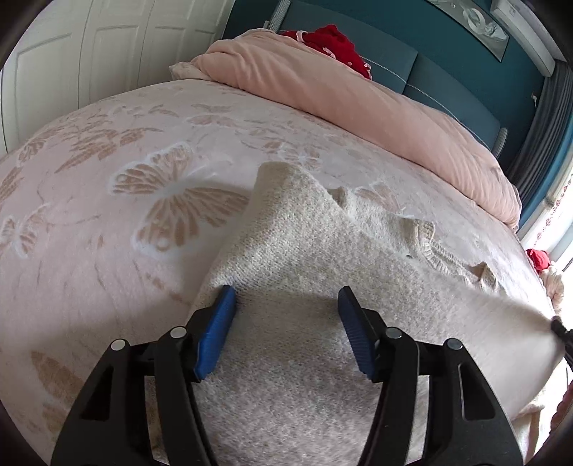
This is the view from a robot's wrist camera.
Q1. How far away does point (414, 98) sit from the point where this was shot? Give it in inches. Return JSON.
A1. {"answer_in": 41.2}

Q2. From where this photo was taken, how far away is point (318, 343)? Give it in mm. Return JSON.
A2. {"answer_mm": 102}

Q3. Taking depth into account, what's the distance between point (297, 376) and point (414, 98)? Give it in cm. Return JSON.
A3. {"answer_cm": 157.6}

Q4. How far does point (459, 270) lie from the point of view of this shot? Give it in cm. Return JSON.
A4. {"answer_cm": 20.4}

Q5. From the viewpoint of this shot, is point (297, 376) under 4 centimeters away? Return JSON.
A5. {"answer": false}

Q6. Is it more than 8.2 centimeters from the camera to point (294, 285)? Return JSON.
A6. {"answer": true}

